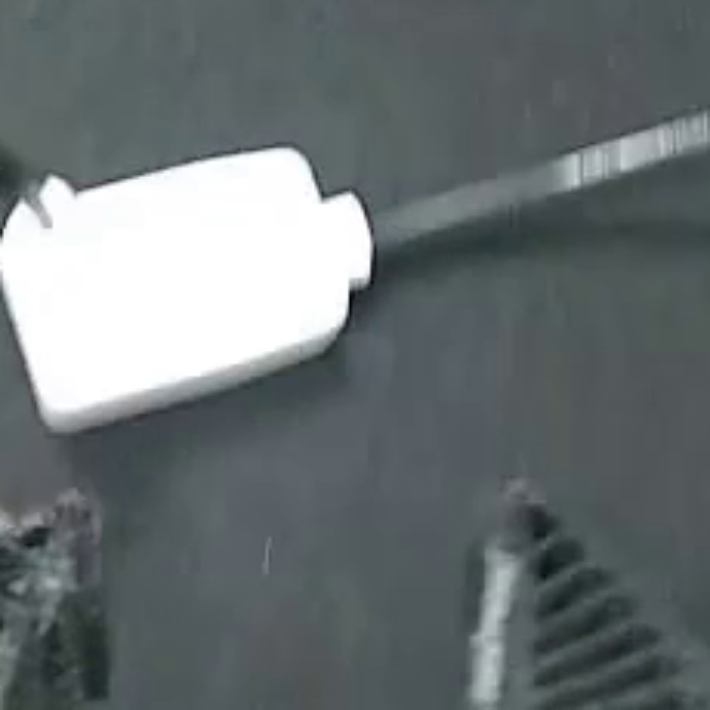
how long is the thing, the white plug at pixel (165, 285)
I need it in centimetres. Round it. Number only. Answer: 6
Check whether the width of the white plug at pixel (165, 285) is under 5 cm. Yes or no? Answer: yes
How far off is the white plug at pixel (165, 285) from whoever took this picture, in centimetres? Round it. Number only. Answer: 20
